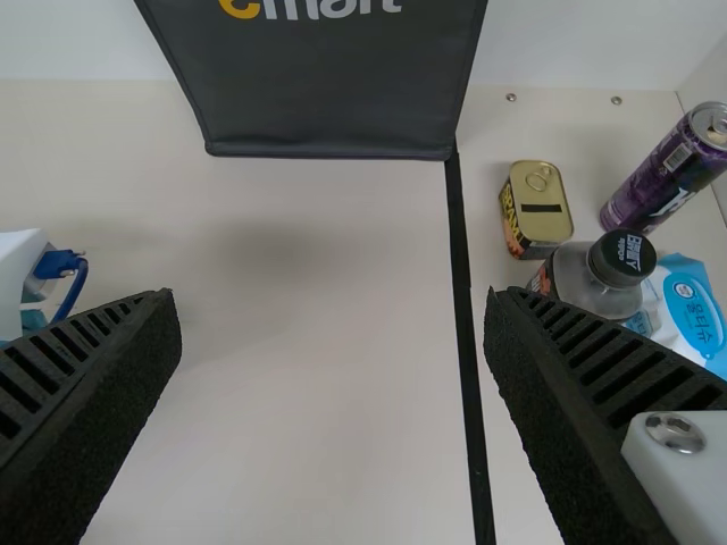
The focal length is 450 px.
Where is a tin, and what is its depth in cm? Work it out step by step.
Location: (534, 203)
Endpoints: (502, 215), (567, 204)
Size in the image = √((567 - 502)² + (215 - 204)²) = 66 px
True size ≈ 6.7 cm
Distance = focal length × true size / size in the image = 450 × 6.7 / 66 = 45.7 cm
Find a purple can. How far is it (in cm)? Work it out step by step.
Location: (687, 161)
Endpoints: (651, 152), (693, 194)
Size in the image = √((693 - 651)² + (194 - 152)²) = 59 px
True size ≈ 5.6 cm
Distance = focal length × true size / size in the image = 450 × 5.6 / 59 = 42.7 cm
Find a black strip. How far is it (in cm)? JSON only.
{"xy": [483, 517], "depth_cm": 38.6}
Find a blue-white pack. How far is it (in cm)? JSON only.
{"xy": [679, 315], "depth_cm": 41.2}
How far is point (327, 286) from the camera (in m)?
0.48
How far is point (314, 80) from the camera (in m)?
0.45
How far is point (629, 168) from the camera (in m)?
0.56
